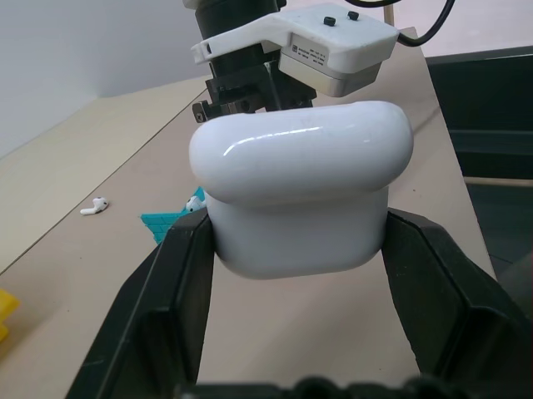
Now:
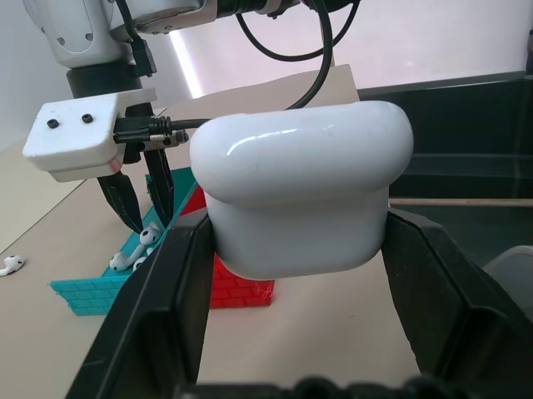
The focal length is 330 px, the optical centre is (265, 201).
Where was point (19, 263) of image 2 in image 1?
[105, 204]
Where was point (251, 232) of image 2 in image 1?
moved
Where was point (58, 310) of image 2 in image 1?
[143, 243]
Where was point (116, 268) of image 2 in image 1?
[193, 209]
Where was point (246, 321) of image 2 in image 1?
hidden
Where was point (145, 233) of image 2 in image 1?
hidden
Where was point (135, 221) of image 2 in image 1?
hidden
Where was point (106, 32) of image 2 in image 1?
out of view
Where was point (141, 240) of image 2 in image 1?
hidden
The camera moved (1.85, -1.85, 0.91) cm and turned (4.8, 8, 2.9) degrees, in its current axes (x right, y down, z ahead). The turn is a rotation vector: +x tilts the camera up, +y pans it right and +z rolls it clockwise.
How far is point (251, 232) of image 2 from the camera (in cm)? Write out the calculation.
In image 1: it moved, so can't triangulate
Depth ≈ 8.6 cm
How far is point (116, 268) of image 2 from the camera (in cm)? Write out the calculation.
In image 1: (193, 209)
Lens distortion: small
Without the rotation = (193, 209) rotated by (-4.8, -8, -2.9) degrees = (144, 243)
Parallax in x = 144 - 116 = 28 px
Pixels from centre = 144 - 265 = -121 px
Depth = (focal length · move right - pixels from centre · move ahead) / parallax = (330 · 1.85 - (-121) · 0.91) / 28 = (610.5 - (-110.11)) / 28 = 720.61 / 28 = 25.7 cm
